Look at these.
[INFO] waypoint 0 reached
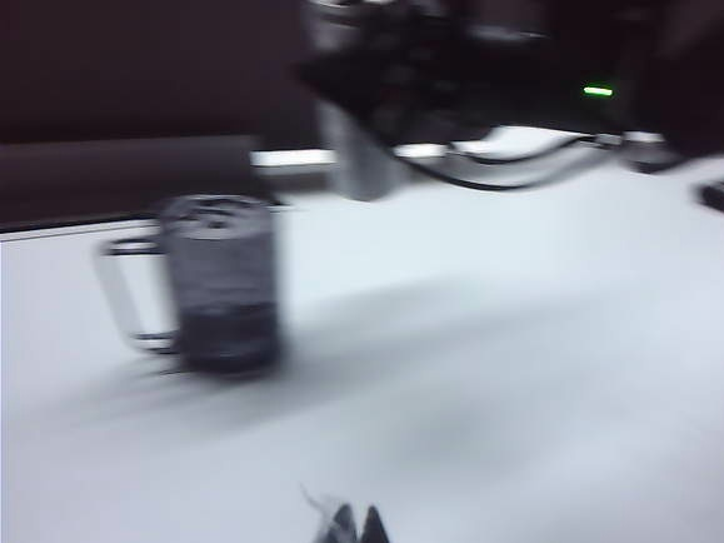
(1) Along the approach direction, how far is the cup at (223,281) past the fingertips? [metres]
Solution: 0.235 meters
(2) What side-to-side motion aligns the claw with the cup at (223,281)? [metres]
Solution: Left by 0.104 meters
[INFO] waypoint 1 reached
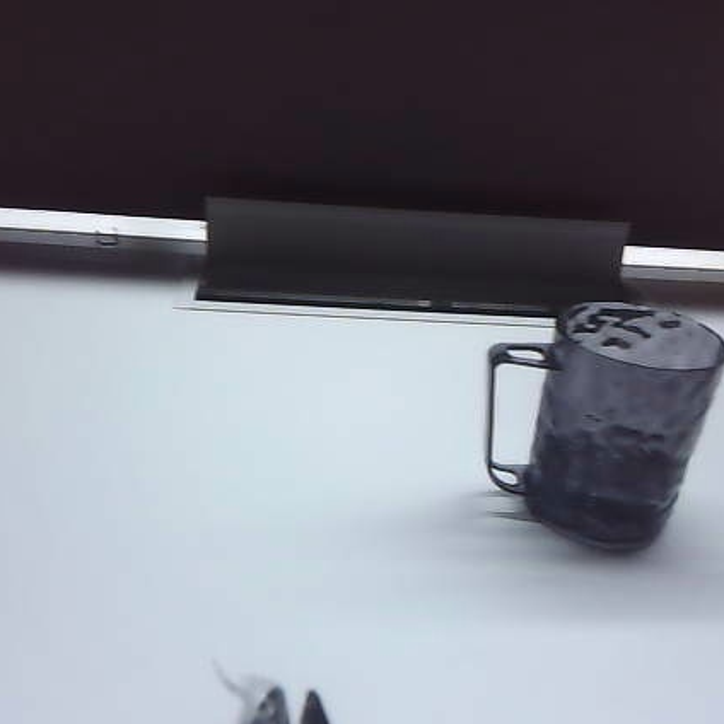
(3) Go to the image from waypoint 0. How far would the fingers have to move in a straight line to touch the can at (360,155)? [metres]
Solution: 0.341 meters
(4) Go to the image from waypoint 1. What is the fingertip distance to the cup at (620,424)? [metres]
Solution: 0.281 meters
